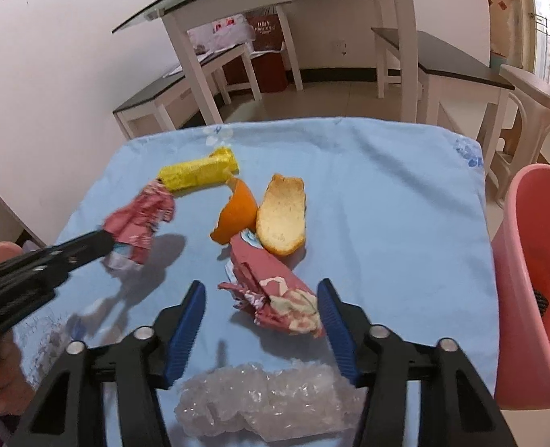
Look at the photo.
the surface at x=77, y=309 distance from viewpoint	18.4 centimetres
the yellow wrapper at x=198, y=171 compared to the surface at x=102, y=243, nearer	the surface at x=102, y=243
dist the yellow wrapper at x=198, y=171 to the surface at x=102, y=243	12.8 centimetres
